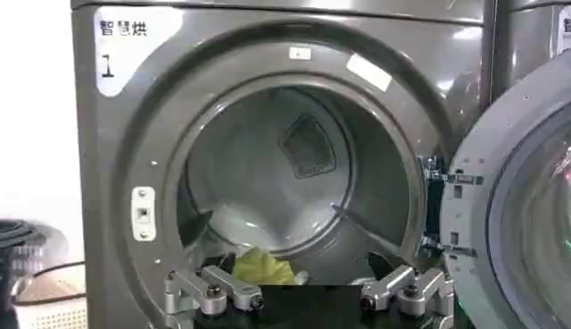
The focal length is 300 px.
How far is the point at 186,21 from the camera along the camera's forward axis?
20.3 cm

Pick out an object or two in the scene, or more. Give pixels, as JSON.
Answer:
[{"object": "clothes", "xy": [260, 267]}]
